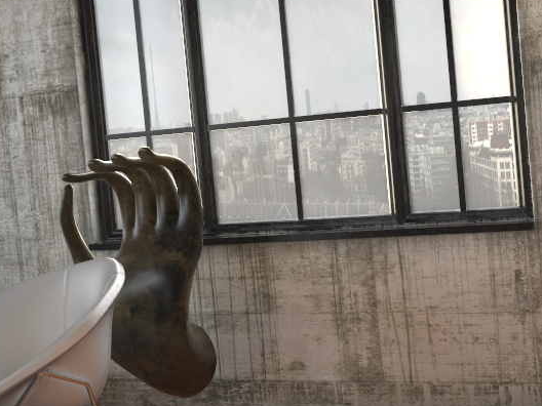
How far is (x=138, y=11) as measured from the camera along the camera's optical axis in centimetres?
517

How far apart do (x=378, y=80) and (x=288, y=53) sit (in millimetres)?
518

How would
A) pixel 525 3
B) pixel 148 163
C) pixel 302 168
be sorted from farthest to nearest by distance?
pixel 302 168, pixel 148 163, pixel 525 3

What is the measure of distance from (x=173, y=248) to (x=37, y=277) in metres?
0.66

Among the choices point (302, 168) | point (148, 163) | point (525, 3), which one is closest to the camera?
point (525, 3)

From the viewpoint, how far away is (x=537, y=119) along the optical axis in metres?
4.19

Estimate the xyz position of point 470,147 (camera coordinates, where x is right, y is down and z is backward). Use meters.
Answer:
(0.99, -0.28, -4.44)

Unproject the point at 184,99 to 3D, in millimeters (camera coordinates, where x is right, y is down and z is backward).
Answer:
(-477, -574, -5110)

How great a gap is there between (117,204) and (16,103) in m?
0.84

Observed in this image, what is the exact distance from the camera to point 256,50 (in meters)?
4.89

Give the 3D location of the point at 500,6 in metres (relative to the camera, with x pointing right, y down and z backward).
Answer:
(1.11, -0.96, -4.31)

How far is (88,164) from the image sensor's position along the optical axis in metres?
4.46

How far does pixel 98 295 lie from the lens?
3.85m

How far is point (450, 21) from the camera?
4417 millimetres

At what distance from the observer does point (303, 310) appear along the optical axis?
4.81m

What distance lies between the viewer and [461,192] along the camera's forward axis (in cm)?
448

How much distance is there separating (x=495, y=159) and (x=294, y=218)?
1.14 meters

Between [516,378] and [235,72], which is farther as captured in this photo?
[235,72]

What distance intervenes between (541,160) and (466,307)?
81 cm

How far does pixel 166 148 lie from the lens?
5.19 metres

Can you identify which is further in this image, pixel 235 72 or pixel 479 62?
pixel 235 72

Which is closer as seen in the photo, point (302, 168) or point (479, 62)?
point (479, 62)

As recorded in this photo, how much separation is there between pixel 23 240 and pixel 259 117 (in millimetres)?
1660
